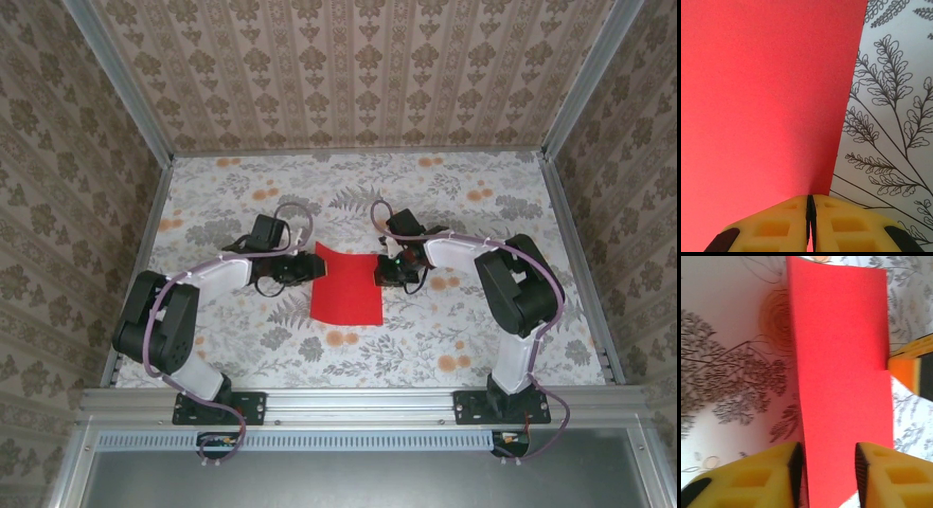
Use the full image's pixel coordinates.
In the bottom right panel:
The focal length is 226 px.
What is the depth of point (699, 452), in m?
0.114
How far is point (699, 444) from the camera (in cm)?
11.4
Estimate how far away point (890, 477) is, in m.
0.069
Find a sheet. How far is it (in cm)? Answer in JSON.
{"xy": [840, 375], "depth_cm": 17.6}
